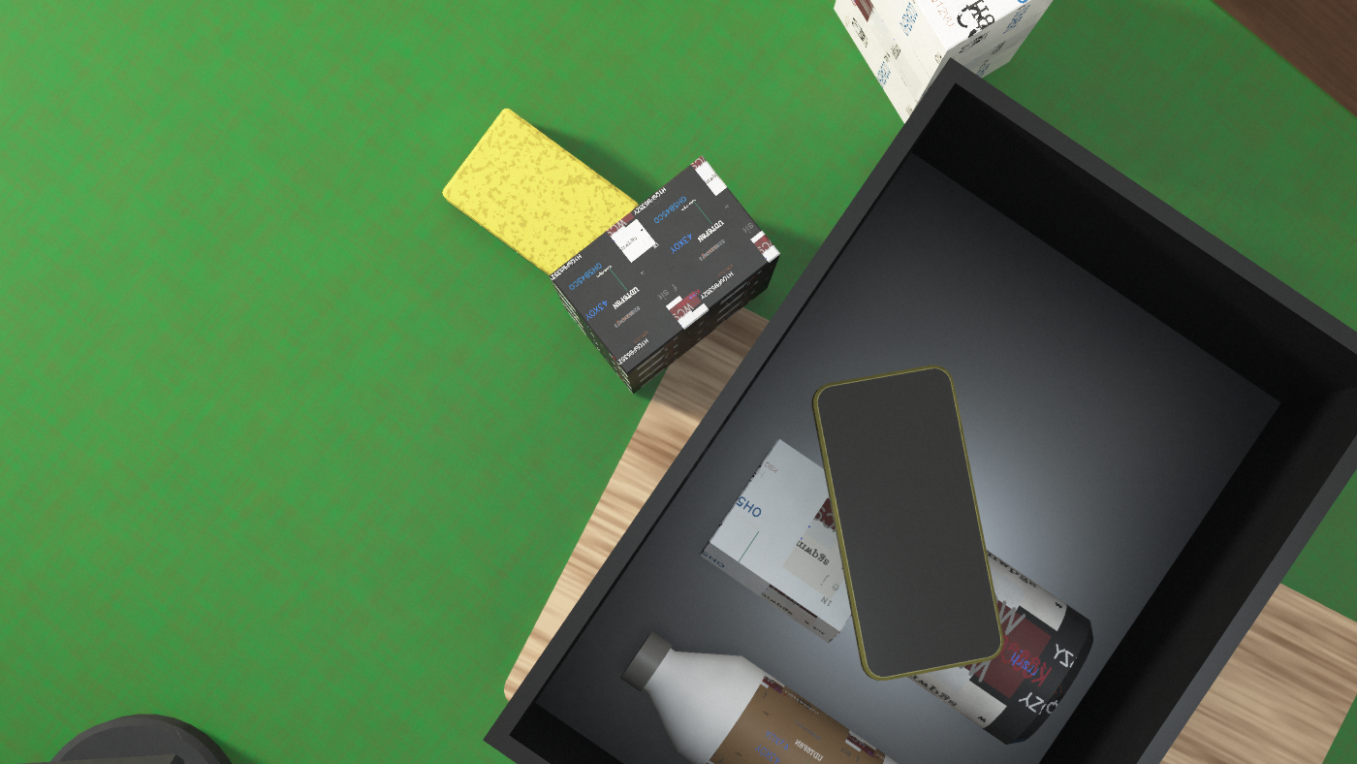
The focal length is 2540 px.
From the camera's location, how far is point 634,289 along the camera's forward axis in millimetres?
1211

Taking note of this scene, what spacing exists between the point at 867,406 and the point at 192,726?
40.4cm

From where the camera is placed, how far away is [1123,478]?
137.9cm

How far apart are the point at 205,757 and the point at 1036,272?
1.694 ft

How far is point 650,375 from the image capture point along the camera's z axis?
134.7 cm

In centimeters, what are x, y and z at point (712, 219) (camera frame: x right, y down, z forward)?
(1.6, -7.8, 121.3)

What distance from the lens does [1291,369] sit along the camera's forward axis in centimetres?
128.6

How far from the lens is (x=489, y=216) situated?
4.463 ft

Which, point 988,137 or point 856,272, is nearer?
point 988,137

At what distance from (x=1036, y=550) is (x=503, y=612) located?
0.29 meters

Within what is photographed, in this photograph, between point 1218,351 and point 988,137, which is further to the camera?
point 1218,351

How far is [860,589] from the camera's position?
128.2 centimetres

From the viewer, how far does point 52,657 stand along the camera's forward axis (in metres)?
1.38

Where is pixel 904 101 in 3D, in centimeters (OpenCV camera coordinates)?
(12.1, -15.0, 135.3)

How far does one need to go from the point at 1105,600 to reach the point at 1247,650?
0.267 ft

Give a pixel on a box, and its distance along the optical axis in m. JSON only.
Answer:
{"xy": [666, 274], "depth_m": 1.211}

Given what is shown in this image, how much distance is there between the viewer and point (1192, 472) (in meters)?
1.38

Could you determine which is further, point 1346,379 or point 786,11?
point 786,11
